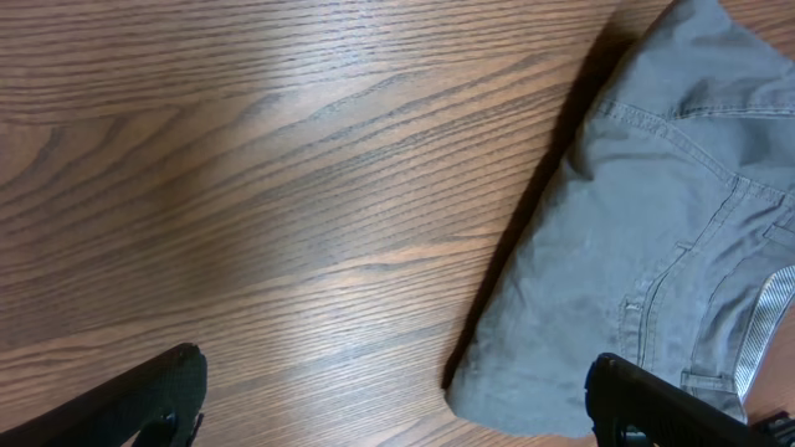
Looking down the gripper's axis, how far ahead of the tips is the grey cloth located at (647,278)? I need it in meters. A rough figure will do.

0.22 meters

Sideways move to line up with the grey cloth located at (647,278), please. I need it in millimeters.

right: 216 millimeters

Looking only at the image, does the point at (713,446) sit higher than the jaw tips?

no

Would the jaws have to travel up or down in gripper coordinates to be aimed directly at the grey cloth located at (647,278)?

down

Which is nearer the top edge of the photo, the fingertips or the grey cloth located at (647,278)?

the grey cloth located at (647,278)

